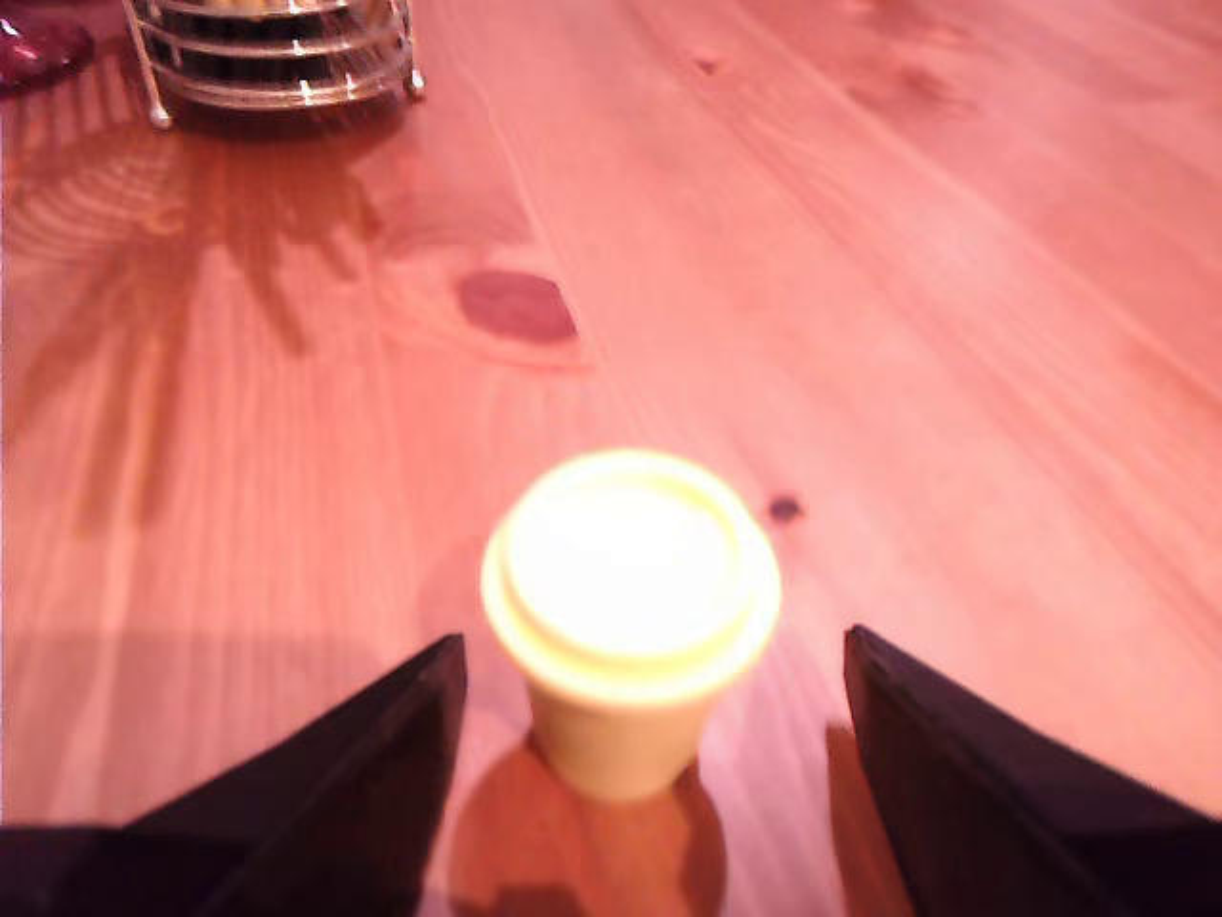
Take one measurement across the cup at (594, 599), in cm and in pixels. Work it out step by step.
Real size: about 3.4 cm
Edges: (493, 533), (726, 685)
Size in pixels = sqrt((726 - 493)^2 + (685 - 533)^2) = 278 px
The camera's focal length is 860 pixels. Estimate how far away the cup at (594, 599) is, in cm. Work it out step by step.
Depth = focal length * real size / size in pixels = 860 * 3.4 / 278 = 10.5 cm
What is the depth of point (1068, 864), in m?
0.071
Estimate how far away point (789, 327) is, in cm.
21.6
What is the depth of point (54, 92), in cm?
30.0
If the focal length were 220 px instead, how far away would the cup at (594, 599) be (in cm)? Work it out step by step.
Depth = focal length * real size / size in pixels = 220 * 3.4 / 278 = 2.7 cm
